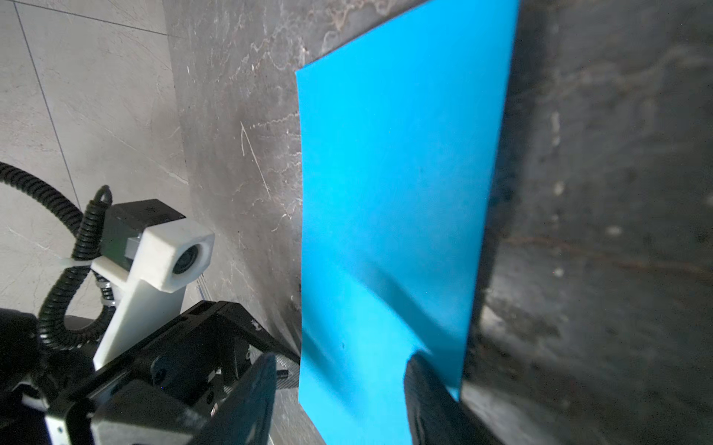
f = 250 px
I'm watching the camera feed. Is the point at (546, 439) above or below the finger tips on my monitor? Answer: The point at (546, 439) appears below the finger tips in the image.
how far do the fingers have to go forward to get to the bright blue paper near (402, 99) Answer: Looks like 2.5 centimeters.
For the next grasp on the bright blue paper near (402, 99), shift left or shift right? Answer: Easy: right.
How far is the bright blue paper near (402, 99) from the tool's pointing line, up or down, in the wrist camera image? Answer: Nudge it 8.5 centimeters up.
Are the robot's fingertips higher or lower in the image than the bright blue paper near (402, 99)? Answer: The robot's fingertips are lower in the image.
